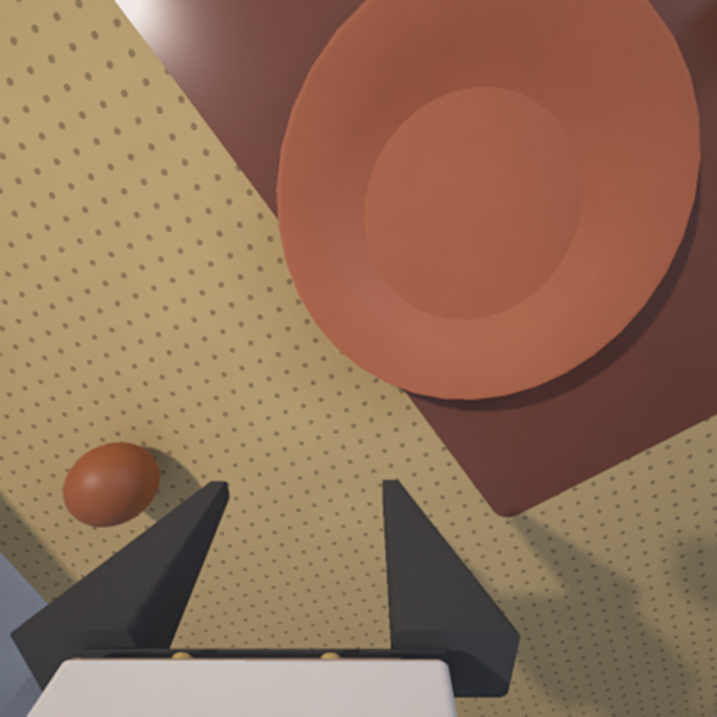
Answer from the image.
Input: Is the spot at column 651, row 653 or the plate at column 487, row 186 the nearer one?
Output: plate at column 487, row 186
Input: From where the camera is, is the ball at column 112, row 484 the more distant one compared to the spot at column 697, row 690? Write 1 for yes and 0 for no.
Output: 0
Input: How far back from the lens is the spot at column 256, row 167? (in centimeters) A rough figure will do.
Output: 21
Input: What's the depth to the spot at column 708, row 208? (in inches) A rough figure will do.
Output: 9
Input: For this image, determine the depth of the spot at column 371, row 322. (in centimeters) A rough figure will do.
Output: 23
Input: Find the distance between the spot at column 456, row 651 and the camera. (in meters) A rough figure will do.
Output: 0.09
